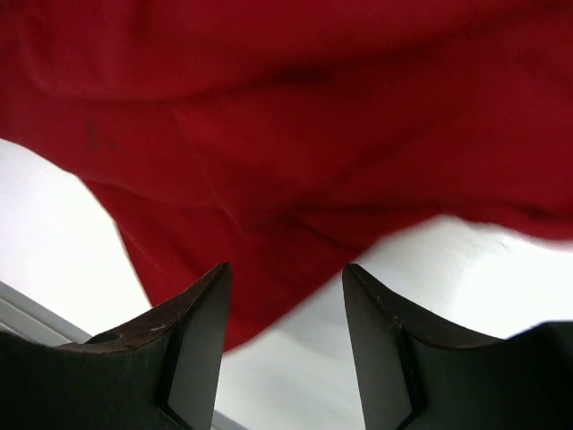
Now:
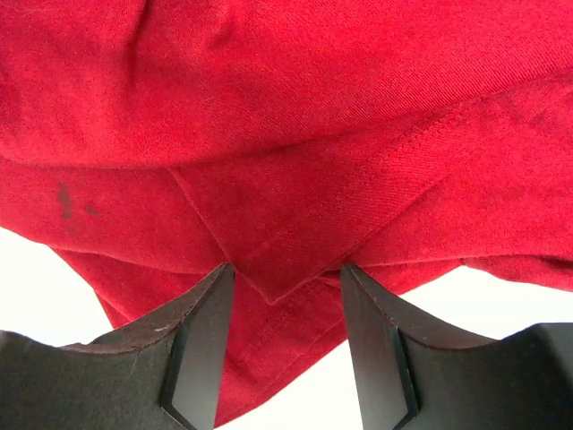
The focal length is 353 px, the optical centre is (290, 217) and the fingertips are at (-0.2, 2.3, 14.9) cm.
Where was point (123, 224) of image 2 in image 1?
[134, 155]
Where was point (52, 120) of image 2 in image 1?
[76, 55]
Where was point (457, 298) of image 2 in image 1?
[434, 248]
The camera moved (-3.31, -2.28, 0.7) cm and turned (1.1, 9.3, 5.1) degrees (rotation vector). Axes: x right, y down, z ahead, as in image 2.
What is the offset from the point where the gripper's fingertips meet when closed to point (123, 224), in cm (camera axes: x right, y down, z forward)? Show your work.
Match in image 1: (134, 155)
Lens distortion: small
Corrected for the turn = (134, 155) rotated by (-1.1, -9.3, -5.1) degrees = (55, 175)
Parallax in x = 55 − 123 = -68 px
Pixels from centre = 55 − 290 = -235 px
Depth = (focal length × move right − pixels from centre × move ahead) ÷ parallax = (353 × (-3.31) − (-235) × 0.7) ÷ (-68) = (-1168.43 − (-164.5)) ÷ (-68) = -1003.93 ÷ (-68) = 14.8 cm
Right of the camera = (x − centre x) × depth ÷ focal length = (123 − 290) × 14.8 ÷ 353 = -7.0 cm
Down from the camera = (y − centre y) × depth ÷ focal length = (224 − 217) × 14.8 ÷ 353 = 0.3 cm
Offset = (right, down, depth) − fingertips = (-7.0, 0.3, 14.8) − (-0.2, 2.3, 14.9) = (-6.8, -2.0, -0.1) cm
Between the fingers? no
